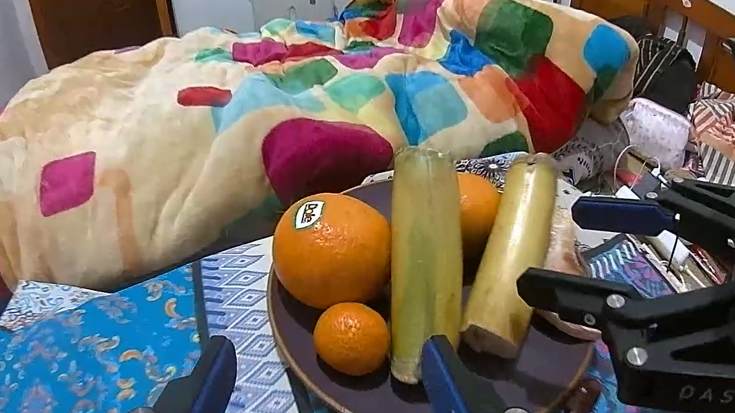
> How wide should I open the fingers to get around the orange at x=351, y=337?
Around 0.035 m.
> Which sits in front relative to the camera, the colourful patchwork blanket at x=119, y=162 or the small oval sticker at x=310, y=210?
The small oval sticker.
